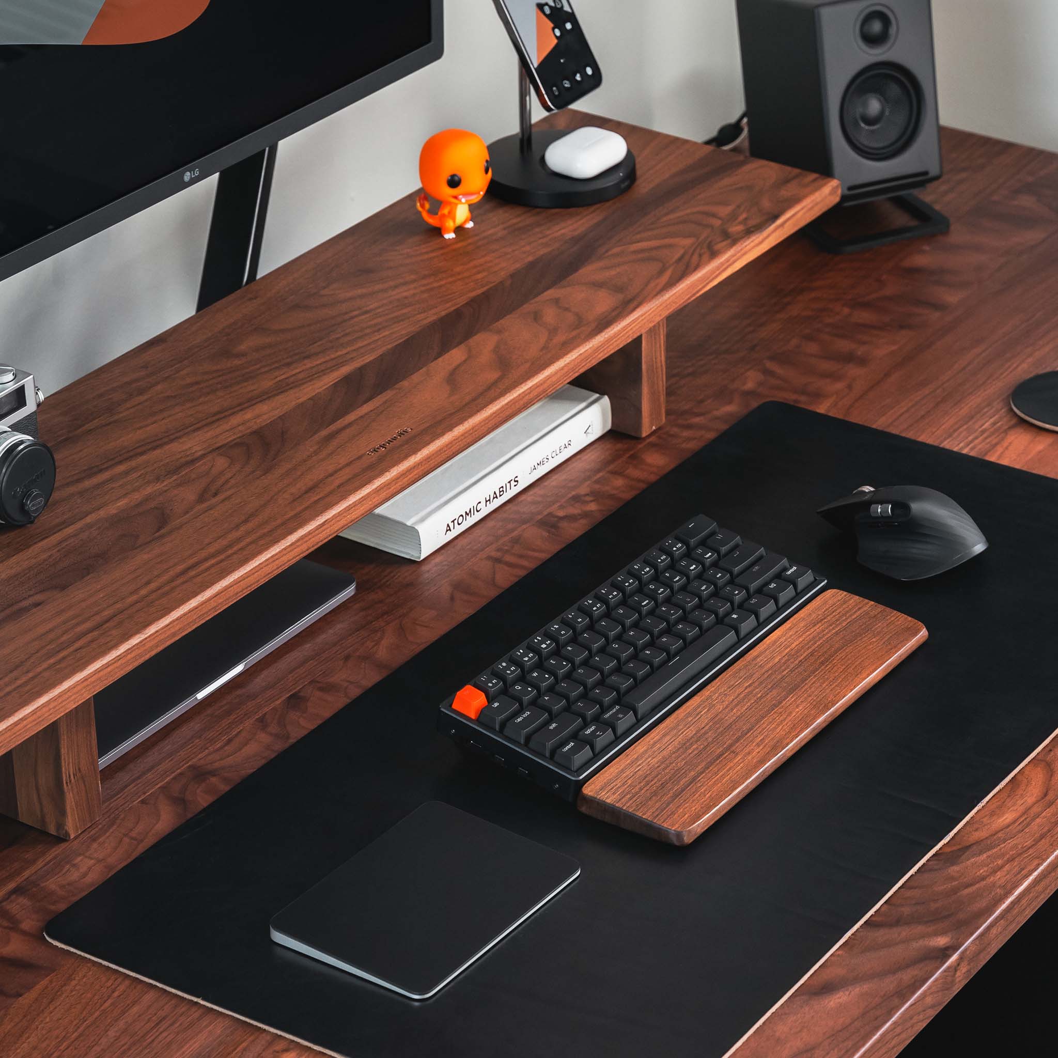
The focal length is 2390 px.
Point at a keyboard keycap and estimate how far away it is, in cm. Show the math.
Position in the image: (680, 671)
Edges: (626, 708), (733, 631)
Size in pixels = √((733 − 626)² + (708 − 631)²) = 132 px
True size ≈ 8.5 cm
Depth = focal length × true size / size in pixels = 2390 × 8.5 / 132 = 153.9 cm
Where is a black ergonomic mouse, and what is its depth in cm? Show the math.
Position in the image: (906, 529)
Edges: (817, 512), (986, 546)
Size in pixels = √((986 − 817)² + (546 − 512)²) = 172 px
True size ≈ 12.0 cm
Depth = focal length × true size / size in pixels = 2390 × 12.0 / 172 = 166.7 cm
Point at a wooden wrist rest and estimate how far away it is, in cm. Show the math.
Position in the image: (751, 717)
Edges: (608, 822), (897, 612)
Size in pixels = √((897 − 608)² + (822 − 612)²) = 357 px
True size ≈ 22.7 cm
Depth = focal length × true size / size in pixels = 2390 × 22.7 / 357 = 152.0 cm
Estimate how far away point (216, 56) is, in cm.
166.4
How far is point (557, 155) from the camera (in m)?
1.926
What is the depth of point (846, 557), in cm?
169.3
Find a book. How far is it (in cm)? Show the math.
Position in the image: (485, 475)
Edges: (370, 545), (607, 399)
Size in pixels = √((607 − 370)² + (545 − 399)²) = 278 px
True size ≈ 20.7 cm
Depth = focal length × true size / size in pixels = 2390 × 20.7 / 278 = 178.0 cm
